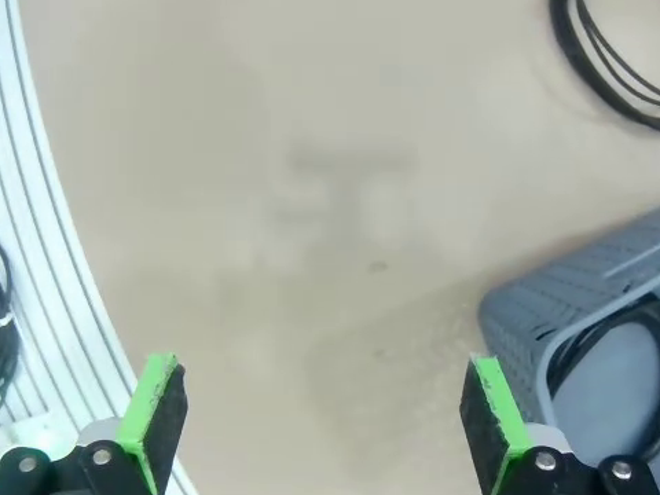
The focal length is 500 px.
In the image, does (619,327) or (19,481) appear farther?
(619,327)

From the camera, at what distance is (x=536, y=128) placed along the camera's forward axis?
0.317 meters

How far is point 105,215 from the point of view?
1.055ft

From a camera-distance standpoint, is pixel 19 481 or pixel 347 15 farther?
pixel 347 15

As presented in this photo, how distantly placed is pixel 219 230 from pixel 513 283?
20.1 cm

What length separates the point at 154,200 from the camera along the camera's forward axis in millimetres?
321

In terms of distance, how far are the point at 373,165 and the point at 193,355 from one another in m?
0.178

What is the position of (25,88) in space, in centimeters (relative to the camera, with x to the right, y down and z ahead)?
(-32.8, -16.5, 44.6)

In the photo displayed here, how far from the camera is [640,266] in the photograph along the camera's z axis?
234mm

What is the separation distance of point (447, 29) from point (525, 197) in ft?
0.416

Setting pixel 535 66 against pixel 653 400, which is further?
pixel 653 400

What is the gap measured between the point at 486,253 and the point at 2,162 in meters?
0.489

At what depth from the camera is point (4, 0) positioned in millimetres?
431

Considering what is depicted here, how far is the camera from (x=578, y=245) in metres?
0.327

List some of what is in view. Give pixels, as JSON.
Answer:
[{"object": "table cable", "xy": [642, 33]}]

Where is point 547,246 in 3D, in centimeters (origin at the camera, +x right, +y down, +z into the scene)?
(15.2, 0.0, 32.7)

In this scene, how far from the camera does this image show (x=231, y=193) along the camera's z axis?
0.321 m

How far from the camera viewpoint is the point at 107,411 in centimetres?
48.8
